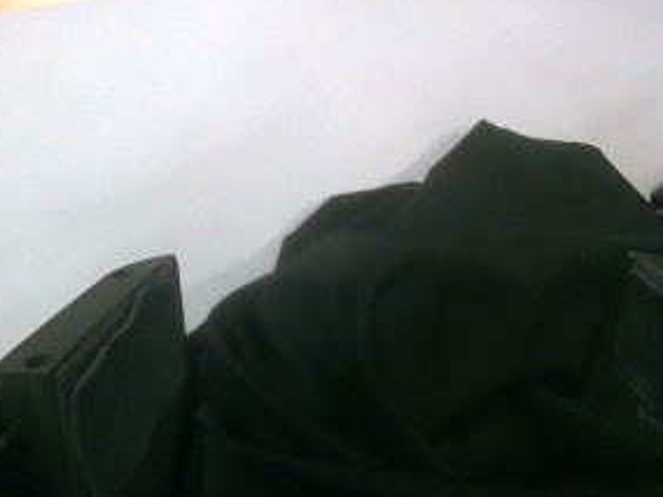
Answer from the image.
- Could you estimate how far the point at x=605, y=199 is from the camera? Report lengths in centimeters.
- Approximately 22.8 cm.
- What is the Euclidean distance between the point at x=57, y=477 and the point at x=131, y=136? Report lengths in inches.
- Approximately 7.9 in.
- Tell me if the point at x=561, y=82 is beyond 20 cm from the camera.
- Yes.
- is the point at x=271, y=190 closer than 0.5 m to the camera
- Yes.
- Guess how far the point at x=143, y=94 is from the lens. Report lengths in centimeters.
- Approximately 25.5 cm.
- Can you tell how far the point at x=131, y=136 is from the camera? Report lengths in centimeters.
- Approximately 23.9 cm.
